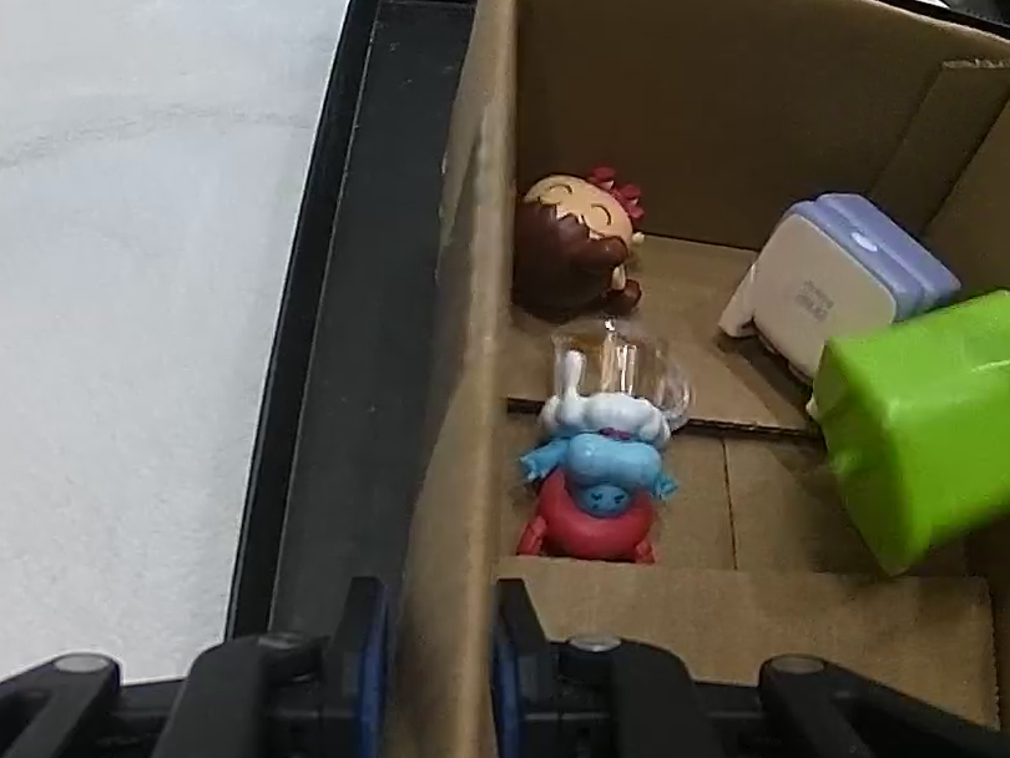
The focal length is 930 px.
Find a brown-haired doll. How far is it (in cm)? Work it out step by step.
Position in the image: (577, 236)
Endpoints: (575, 316), (579, 177)
Apparent span = √((579 − 575)² + (316 − 177)²) = 139 px
Physical span ≈ 3.9 cm
Distance from the camera = focal length × physical span ÷ apparent span = 930 × 3.9 ÷ 139 = 26.1 cm
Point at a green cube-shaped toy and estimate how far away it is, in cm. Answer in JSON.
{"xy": [952, 410], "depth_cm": 19.1}
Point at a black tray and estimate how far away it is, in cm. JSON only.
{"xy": [342, 428], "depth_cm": 24.8}
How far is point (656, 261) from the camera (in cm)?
28.2
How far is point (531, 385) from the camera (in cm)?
25.1
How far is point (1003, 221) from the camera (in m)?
0.227
